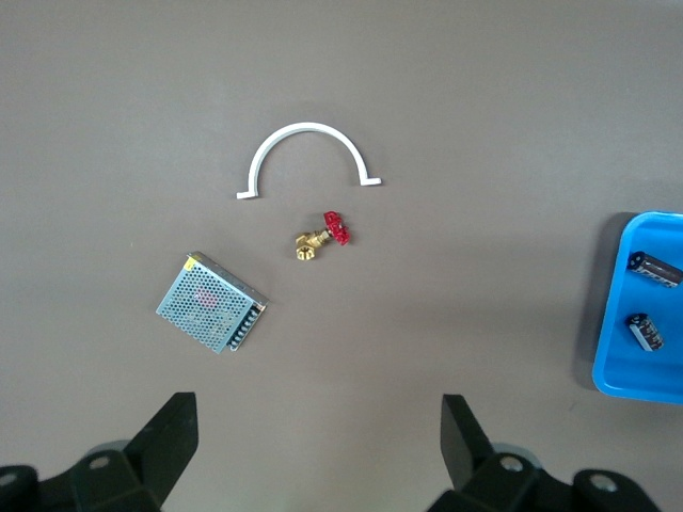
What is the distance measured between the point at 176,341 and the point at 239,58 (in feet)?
1.397

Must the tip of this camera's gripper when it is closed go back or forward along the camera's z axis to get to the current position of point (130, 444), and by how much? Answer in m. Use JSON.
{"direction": "back", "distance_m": 0.047}

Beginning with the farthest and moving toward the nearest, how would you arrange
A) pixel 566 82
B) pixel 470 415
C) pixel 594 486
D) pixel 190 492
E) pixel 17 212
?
pixel 190 492 → pixel 17 212 → pixel 566 82 → pixel 470 415 → pixel 594 486

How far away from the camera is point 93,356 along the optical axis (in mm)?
646

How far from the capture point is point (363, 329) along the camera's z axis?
2.029 feet

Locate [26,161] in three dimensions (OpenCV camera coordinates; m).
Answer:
(-0.468, -0.145, 0.602)

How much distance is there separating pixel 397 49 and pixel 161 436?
1.842 ft

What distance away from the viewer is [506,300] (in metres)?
0.601

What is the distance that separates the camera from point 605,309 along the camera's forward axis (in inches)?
23.42

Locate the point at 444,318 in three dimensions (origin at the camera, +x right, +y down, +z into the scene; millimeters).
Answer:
(147, 85, 610)

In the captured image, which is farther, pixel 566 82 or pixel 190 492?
pixel 190 492

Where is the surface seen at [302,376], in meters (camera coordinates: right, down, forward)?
(-0.065, 0.177, 0.635)

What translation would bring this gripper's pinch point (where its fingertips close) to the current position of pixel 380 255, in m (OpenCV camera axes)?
(0.062, -0.070, 0.435)

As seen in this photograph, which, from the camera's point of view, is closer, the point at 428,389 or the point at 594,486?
the point at 594,486

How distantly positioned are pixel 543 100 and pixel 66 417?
2.845ft

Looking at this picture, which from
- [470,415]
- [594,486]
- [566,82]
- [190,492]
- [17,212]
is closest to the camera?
[594,486]

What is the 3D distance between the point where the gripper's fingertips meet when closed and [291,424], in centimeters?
52.7

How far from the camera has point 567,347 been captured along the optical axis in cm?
60.7

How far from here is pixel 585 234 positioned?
58.0 cm

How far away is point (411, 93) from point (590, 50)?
24.1 centimetres

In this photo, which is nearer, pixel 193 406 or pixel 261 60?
pixel 193 406

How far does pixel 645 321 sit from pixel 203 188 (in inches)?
25.51

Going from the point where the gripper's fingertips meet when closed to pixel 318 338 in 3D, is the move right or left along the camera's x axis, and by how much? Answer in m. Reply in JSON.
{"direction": "left", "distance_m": 0.029}

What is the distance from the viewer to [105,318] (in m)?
0.635

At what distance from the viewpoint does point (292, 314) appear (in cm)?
62.0

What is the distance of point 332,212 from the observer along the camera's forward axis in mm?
564

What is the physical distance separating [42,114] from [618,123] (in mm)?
807
